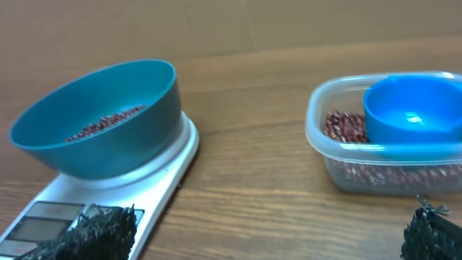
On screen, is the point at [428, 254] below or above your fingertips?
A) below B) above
A) below
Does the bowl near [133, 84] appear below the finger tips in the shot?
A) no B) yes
A) no
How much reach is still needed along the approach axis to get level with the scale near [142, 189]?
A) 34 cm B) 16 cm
B) 16 cm
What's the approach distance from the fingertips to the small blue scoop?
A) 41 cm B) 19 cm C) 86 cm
B) 19 cm
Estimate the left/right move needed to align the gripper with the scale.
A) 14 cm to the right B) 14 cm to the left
B) 14 cm to the left
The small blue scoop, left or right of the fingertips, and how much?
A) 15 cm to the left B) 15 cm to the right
B) 15 cm to the right
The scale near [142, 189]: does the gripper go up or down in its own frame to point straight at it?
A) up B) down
B) down
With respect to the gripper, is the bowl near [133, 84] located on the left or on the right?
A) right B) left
B) left
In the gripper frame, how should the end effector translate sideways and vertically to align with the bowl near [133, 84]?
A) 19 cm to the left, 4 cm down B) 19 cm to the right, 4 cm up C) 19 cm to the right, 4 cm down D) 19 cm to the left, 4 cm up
A) 19 cm to the left, 4 cm down
